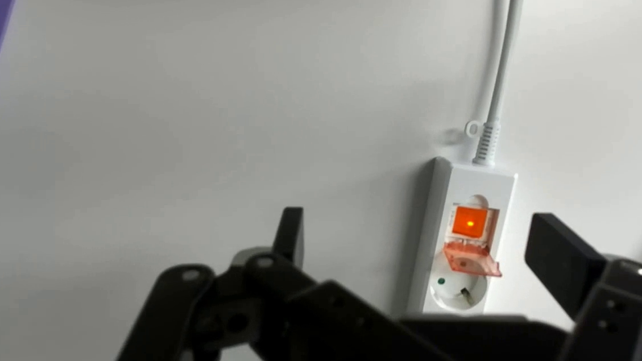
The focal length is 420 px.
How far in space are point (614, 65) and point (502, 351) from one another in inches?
11.90

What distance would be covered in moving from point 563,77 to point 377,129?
5.61 inches

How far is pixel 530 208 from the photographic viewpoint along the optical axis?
322 mm

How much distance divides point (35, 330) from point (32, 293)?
34 mm

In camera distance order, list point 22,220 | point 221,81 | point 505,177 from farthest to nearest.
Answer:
point 22,220 → point 221,81 → point 505,177

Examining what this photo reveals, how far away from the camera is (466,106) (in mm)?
308

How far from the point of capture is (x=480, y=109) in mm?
309

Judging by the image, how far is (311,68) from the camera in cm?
30.8

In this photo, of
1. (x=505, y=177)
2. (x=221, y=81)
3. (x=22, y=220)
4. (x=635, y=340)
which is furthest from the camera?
(x=22, y=220)

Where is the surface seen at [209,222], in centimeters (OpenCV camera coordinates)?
(-8.8, 3.3, 33.6)

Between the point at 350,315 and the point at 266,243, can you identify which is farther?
the point at 266,243

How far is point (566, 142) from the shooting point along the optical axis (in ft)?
1.019

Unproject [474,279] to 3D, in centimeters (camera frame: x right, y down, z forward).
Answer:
(11.3, 7.3, 30.2)

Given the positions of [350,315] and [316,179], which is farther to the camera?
[316,179]

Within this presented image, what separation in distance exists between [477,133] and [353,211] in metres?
0.111

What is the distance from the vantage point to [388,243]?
33.3cm

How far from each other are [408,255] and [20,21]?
0.338 metres

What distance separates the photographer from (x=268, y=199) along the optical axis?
0.330 metres

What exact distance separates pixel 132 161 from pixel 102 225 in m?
0.059

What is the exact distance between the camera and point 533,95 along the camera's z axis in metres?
0.304

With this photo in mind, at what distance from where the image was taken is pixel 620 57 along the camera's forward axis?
297 mm

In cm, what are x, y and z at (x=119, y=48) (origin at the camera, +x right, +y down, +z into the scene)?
(-14.7, -9.7, 31.1)

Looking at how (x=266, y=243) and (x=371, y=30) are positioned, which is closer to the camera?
(x=371, y=30)
